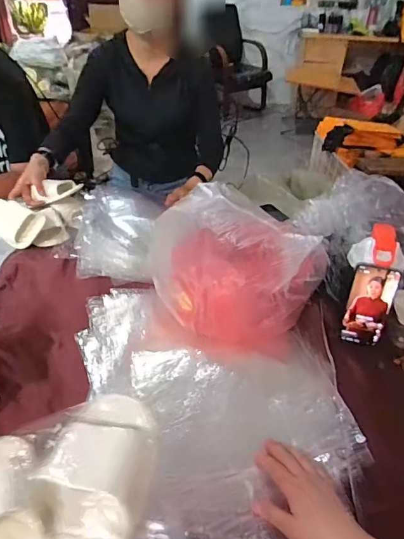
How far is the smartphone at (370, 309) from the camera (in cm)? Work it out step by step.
Edges: (380, 267), (359, 343)
Actual size parallel to the image plane ≈ 14.2 cm
Apparent size = sqrt((380 - 359)^2 + (343 - 267)^2) = 79 px
Focal length ≈ 400 px
Depth = focal length * actual size / apparent size = 400 * 14.2 / 79 = 71.9 cm
